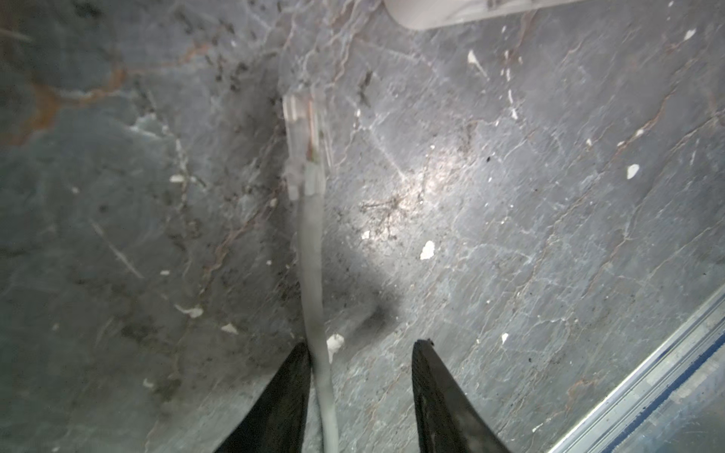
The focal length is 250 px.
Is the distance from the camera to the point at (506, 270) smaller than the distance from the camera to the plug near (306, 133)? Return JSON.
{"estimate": false}
